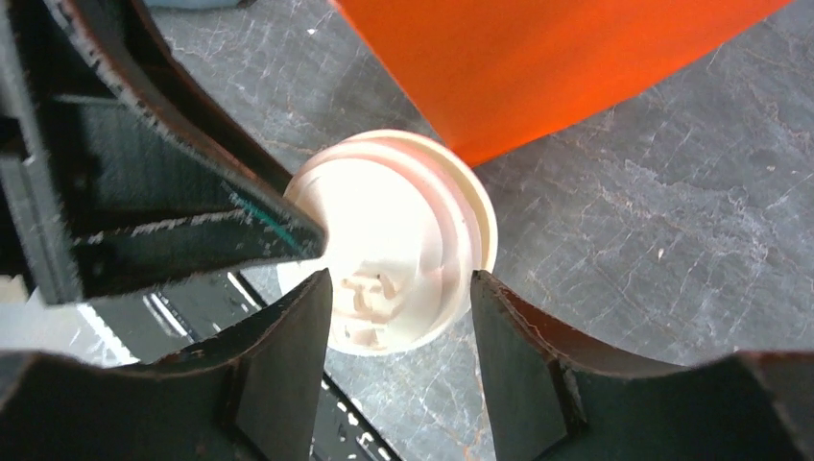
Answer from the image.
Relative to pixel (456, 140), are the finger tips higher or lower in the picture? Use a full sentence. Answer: In the picture, the finger tips appear lower than pixel (456, 140).
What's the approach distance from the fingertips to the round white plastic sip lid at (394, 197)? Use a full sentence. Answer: Along where the gripper points, the separation between its tips and the round white plastic sip lid at (394, 197) is 2.4 centimetres.
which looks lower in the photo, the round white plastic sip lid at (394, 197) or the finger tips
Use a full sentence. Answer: The finger tips are lower in the photo.
